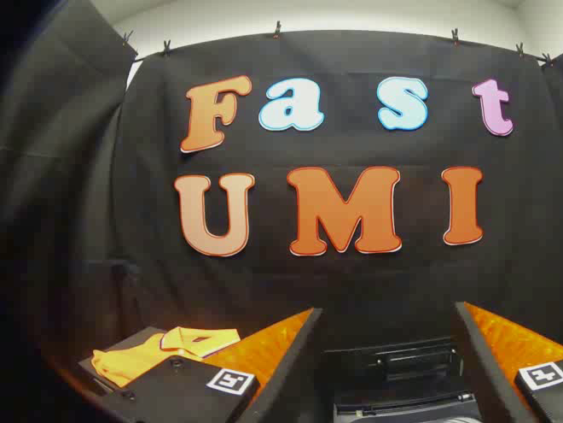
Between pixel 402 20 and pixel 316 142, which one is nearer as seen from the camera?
pixel 316 142

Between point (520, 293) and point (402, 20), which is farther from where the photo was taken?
point (402, 20)

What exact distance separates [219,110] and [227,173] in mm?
289

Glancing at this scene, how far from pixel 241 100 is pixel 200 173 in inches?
13.82

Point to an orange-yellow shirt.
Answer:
[164, 349]

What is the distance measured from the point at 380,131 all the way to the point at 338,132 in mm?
154

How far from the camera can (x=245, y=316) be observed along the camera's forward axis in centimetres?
97.3

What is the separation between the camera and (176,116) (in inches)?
40.57

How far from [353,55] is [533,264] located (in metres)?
1.272

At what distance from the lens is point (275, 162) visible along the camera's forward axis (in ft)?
3.096

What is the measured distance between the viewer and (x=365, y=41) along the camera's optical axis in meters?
0.929

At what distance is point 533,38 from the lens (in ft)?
3.501

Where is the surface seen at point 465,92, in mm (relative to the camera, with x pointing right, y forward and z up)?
(701, 824, 561)

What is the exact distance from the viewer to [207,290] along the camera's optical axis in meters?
1.001

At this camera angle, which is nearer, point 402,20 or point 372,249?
point 372,249

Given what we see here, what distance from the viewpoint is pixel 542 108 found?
734 millimetres

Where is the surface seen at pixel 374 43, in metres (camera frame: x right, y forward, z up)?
(0.323, 0.922, 0.828)

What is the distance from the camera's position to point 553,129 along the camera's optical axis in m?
0.716
